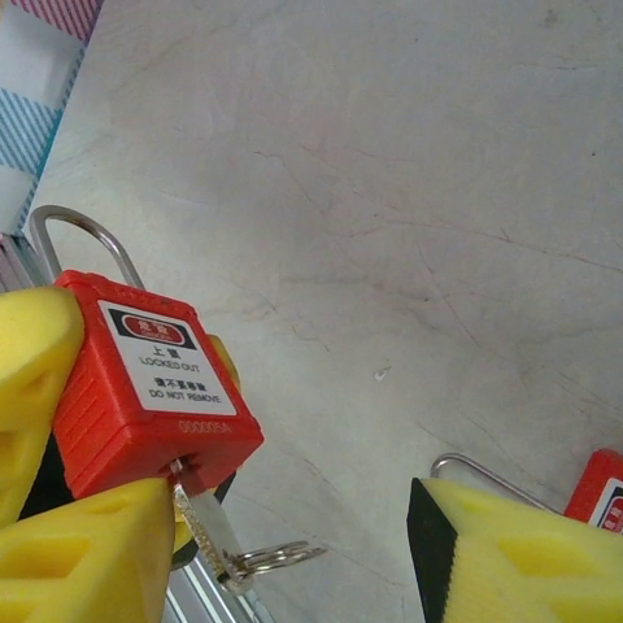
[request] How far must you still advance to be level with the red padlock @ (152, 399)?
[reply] 11 millimetres
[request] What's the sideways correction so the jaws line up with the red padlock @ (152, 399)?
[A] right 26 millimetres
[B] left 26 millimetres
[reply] [B] left 26 millimetres
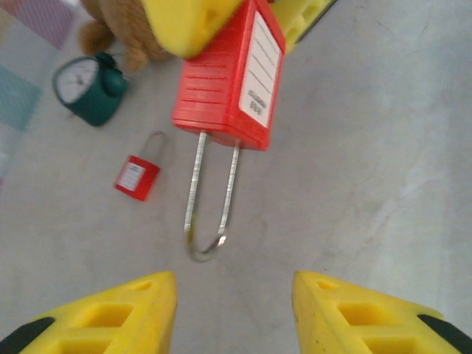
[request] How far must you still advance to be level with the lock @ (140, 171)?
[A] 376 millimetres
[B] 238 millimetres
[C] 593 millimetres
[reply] [B] 238 millimetres
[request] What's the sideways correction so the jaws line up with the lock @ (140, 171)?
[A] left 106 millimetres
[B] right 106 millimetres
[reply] [A] left 106 millimetres
